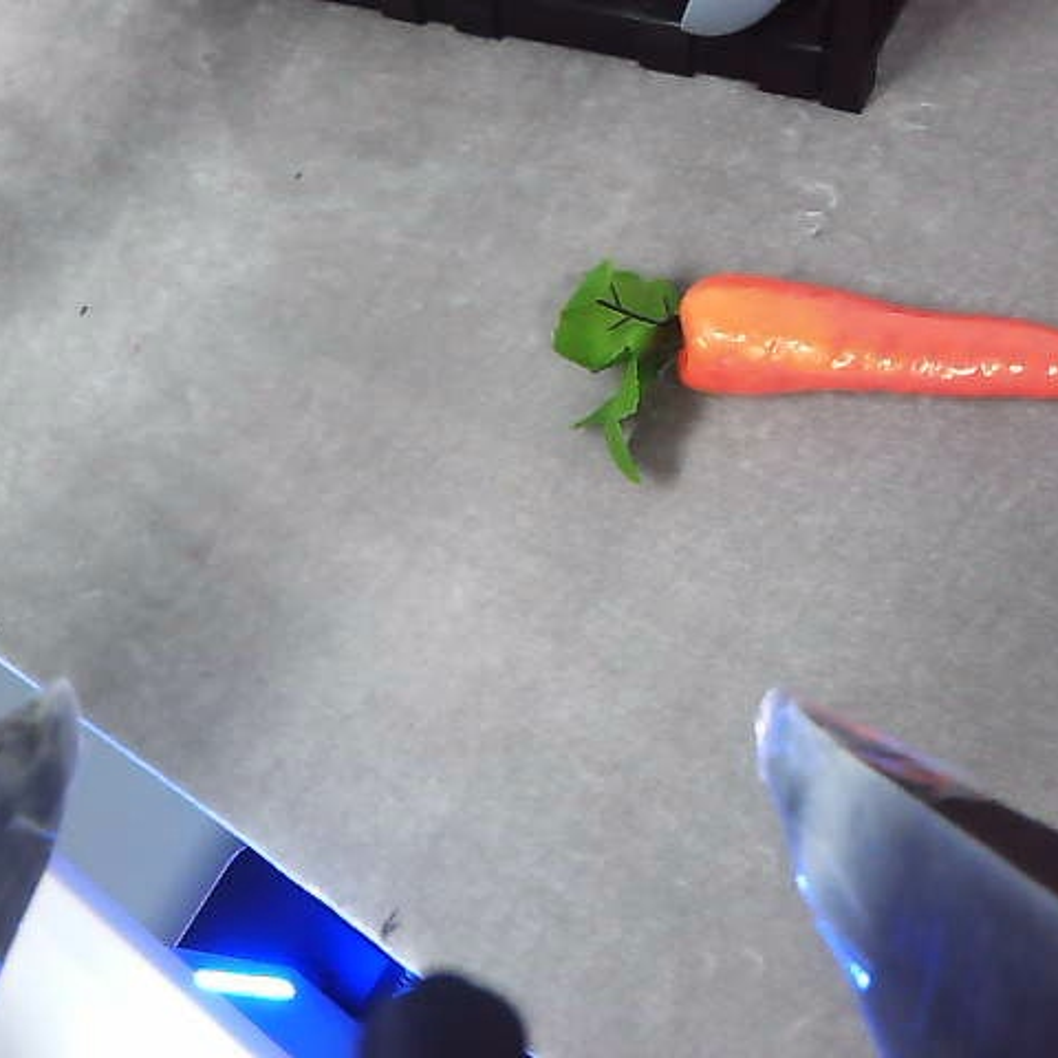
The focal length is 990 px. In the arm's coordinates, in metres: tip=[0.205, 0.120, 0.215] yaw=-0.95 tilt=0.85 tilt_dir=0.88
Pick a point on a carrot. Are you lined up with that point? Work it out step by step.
Carrot: at (759, 336)
Going straight down, the gripper lands at: (604, 881)
Error right in the image ~ 0.067 m
Error up in the image ~ 0.162 m
Image right, in the arm's axes = (cos(yaw), sin(yaw)) = (cos(-0.95), sin(-0.95)) = (0.582, -0.813)
Image up, in the arm's axes = (-sin(yaw), cos(yaw)) = (0.813, 0.582)
Move = error right * image right + error up * image up = 0.067 * (0.582, -0.813) + 0.162 * (0.813, 0.582) = (0.171, 0.040) m
New position = tip + move = (0.205, 0.120) + (0.171, 0.040) = (0.376, 0.160) m
Distance to move = sqrt(0.171**2 + 0.040**2) = 0.176 m
Lined up (within 0.02 m)? 0.176 >= 0.02, so no
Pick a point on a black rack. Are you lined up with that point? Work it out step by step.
Black rack: at (814, 49)
Going straight down, the gripper lands at: (604, 881)
Error right in the image ~ 0.102 m
Error up in the image ~ 0.287 m
Image right, in the arm's axes = (cos(yaw), sin(yaw)) = (cos(-0.95), sin(-0.95)) = (0.582, -0.813)
Image up, in the arm's axes = (-sin(yaw), cos(yaw)) = (0.813, 0.582)
Move = error right * image right + error up * image up = 0.102 * (0.582, -0.813) + 0.287 * (0.813, 0.582) = (0.293, 0.084) m
New position = tip + move = (0.205, 0.120) + (0.293, 0.084) = (0.498, 0.204) m
Distance to move = sqrt(0.293**2 + 0.084**2) = 0.305 m
Lined up (within 0.02 m)? 0.305 >= 0.02, so no
